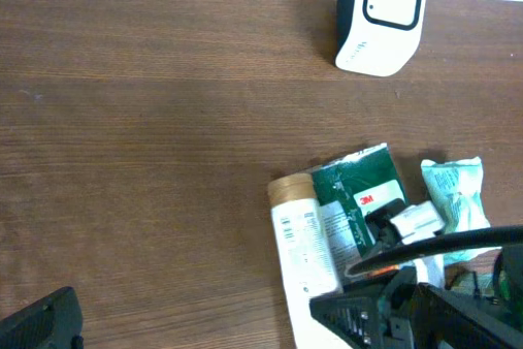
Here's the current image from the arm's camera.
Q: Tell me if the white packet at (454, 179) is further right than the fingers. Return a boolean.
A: True
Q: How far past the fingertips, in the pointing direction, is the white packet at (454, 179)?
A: That'd be 0.28 metres.
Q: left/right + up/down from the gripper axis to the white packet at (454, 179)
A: Go 0.24 metres right and 0.09 metres down.
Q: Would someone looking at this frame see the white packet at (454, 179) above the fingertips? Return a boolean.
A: True.
